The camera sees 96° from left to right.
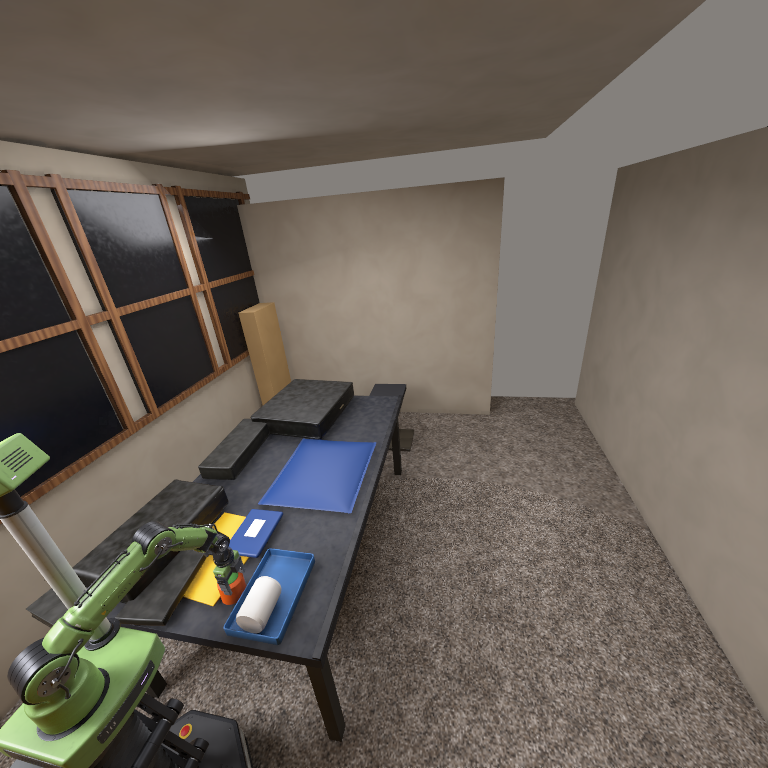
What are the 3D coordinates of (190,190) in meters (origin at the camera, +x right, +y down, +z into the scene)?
(-1.561, -1.561, 2.783)

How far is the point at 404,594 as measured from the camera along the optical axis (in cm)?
210.1

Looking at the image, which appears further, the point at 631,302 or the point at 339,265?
the point at 339,265

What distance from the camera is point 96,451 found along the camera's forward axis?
6.841 ft

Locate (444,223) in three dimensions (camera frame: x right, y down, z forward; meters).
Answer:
(0.546, -1.447, 3.111)

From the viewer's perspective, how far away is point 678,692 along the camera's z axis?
1.59 metres

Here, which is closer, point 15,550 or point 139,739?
point 139,739

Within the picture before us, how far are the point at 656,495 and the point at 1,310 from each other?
12.696 ft

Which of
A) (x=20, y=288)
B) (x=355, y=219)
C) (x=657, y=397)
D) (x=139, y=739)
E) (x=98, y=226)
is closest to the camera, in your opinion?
(x=139, y=739)

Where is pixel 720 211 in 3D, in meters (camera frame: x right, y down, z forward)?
(1.733, -0.888, 1.776)

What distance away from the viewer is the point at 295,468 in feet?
6.70

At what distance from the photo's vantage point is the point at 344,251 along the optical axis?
3388mm

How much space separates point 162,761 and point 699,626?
2.50 metres

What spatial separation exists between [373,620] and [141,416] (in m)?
2.04

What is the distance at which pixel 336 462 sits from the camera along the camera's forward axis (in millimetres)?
2050

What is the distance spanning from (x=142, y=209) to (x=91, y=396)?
4.331 ft

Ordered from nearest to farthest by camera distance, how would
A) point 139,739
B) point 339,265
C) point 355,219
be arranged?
point 139,739, point 355,219, point 339,265

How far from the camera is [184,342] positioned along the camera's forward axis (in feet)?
9.07

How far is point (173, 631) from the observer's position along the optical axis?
128.6 centimetres

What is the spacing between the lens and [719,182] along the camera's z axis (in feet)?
5.86

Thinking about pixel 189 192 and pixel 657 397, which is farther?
pixel 189 192

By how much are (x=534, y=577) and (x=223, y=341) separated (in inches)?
121.55

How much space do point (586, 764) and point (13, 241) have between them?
3.49 m
